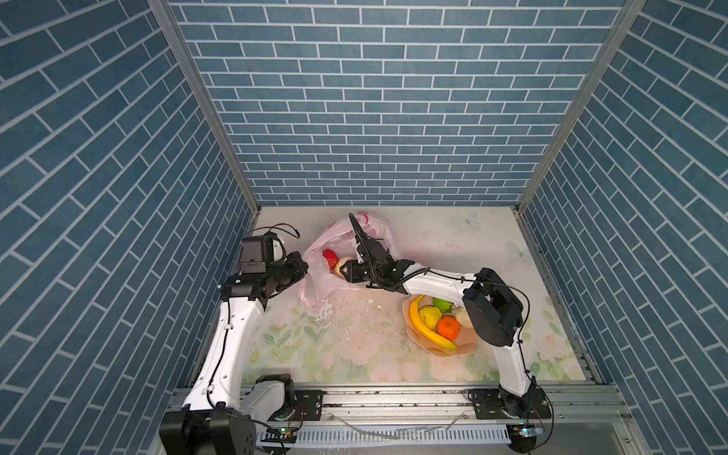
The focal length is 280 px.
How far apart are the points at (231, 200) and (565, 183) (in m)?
1.24
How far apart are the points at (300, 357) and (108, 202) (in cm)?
60.2
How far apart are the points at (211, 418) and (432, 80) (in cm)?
94.8
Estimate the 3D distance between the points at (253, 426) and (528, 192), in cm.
122.4
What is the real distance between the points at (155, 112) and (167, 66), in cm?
15.9
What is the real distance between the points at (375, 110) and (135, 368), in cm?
95.3
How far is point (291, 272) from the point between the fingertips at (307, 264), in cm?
11.3
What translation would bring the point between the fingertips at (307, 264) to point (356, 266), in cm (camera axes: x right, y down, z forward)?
13.8, 0.8, 2.9
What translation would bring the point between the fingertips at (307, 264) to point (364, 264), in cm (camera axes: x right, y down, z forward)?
16.5, -0.9, -6.6
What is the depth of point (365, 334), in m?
0.88
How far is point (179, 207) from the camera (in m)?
0.79
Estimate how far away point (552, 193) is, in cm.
106.7
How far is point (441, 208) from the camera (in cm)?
124.3
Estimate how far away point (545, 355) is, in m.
0.84
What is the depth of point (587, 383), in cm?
81.1
